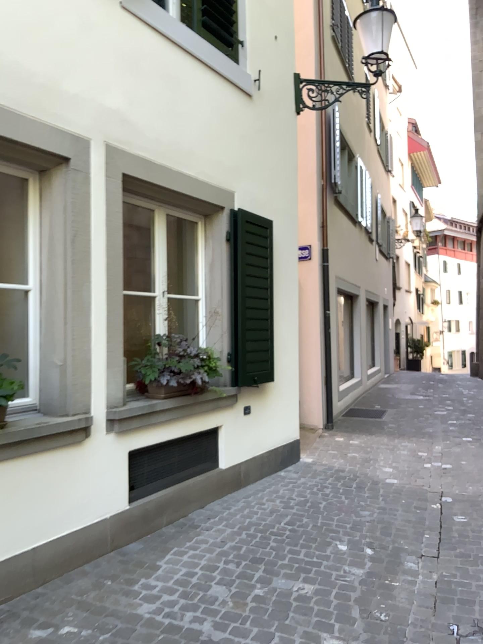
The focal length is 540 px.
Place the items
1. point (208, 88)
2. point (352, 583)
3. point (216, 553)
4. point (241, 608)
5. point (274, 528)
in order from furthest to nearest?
point (208, 88)
point (274, 528)
point (216, 553)
point (352, 583)
point (241, 608)

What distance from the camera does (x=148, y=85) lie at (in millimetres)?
3756

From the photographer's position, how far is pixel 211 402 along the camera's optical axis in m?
4.22

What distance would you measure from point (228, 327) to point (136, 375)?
3.40 ft

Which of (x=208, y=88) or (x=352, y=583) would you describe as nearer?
(x=352, y=583)

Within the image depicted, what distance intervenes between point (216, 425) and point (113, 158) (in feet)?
7.32

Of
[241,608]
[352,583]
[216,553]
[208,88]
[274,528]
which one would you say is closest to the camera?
[241,608]

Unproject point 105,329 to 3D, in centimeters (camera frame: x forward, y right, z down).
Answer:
(347, -88, 6)

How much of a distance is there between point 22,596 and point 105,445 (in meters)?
0.92

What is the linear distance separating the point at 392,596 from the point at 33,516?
200cm

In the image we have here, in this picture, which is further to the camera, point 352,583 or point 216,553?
point 216,553

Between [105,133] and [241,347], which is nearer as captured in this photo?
[105,133]

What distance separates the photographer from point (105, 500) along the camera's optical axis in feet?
11.2

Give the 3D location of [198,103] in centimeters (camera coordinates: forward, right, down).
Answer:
(429, -35, -172)

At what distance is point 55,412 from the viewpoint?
3.18 metres

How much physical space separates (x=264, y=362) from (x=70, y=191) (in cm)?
233

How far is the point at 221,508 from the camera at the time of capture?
13.5 feet

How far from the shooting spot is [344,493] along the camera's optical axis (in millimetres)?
4559

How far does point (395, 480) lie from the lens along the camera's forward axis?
4.95 metres

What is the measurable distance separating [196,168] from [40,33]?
1.52 metres

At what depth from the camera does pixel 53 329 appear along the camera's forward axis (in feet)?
10.5

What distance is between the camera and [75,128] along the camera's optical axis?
3.22 metres

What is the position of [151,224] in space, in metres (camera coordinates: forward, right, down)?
(4.07, -0.69, -0.72)
